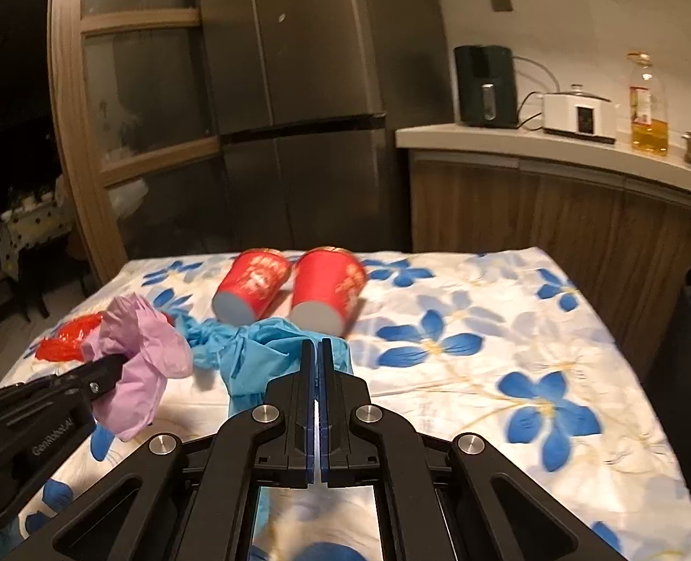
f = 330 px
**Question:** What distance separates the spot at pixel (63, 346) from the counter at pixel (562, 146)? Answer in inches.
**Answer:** Just about 36.7 inches.

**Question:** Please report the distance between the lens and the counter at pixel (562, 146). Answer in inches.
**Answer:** Somewhere near 23.4 inches.

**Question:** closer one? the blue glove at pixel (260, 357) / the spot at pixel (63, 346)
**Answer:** The blue glove at pixel (260, 357) is nearer.

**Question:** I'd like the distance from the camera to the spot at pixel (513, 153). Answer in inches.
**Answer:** 26.8 inches.

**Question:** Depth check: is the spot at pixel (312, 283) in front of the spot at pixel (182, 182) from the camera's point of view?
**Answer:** Yes

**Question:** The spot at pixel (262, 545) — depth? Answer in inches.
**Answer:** Roughly 5.5 inches.

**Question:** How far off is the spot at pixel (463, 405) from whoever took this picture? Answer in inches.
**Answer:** Maybe 8.7 inches.

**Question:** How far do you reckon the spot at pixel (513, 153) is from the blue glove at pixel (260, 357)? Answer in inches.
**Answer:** It's about 30.9 inches.

